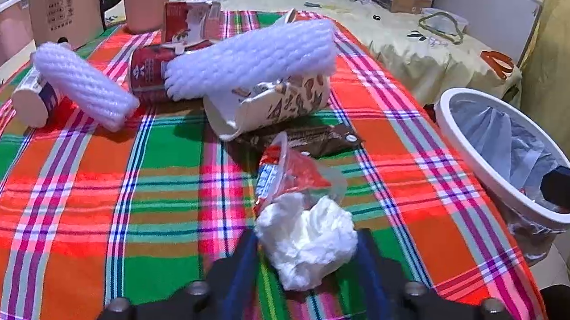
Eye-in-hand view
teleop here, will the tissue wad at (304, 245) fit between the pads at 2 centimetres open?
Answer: No.
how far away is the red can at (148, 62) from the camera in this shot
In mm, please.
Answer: 176 millimetres.
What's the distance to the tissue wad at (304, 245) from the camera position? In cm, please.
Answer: 10.9 centimetres.
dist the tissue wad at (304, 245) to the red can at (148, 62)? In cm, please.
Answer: 17.7 centimetres.
